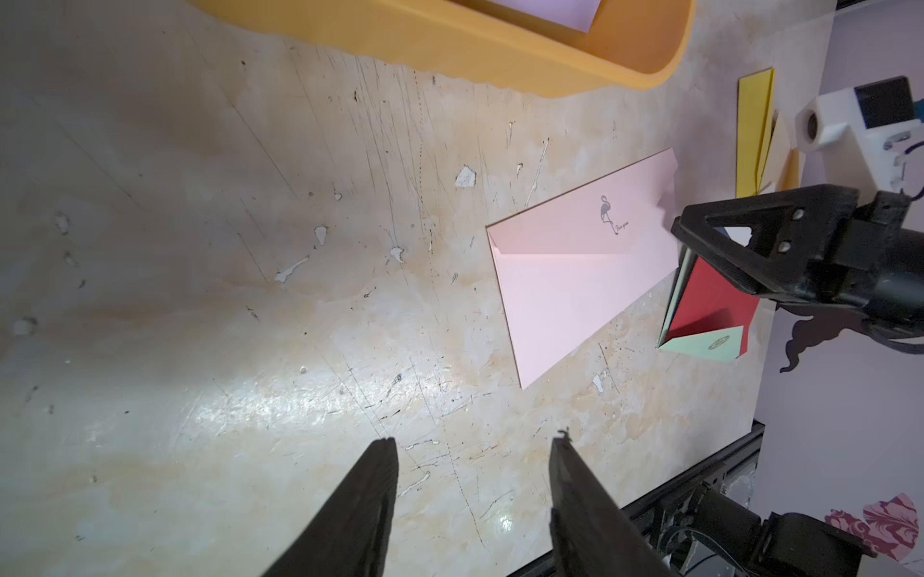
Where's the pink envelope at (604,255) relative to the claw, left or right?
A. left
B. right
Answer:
B.
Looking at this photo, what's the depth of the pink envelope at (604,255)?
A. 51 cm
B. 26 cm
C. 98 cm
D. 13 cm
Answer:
B.
